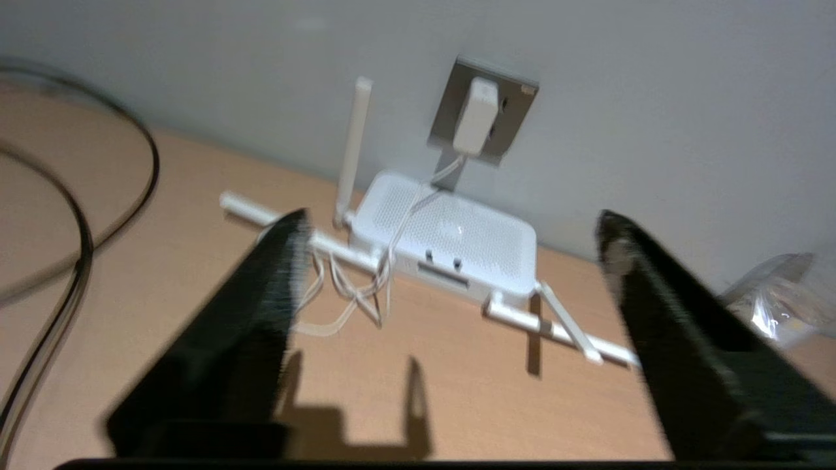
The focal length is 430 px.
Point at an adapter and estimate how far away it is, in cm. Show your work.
Position in the image: (475, 115)
Edge pixels: (465, 155), (490, 80)
Size in the image = √((490 − 465)² + (155 − 80)²) = 79 px
Real size ≈ 8.0 cm
Depth = focal length × real size / size in the image = 430 × 8.0 / 79 = 43.5 cm
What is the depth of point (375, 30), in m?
0.44
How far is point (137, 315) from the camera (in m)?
0.37
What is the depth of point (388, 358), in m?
0.40
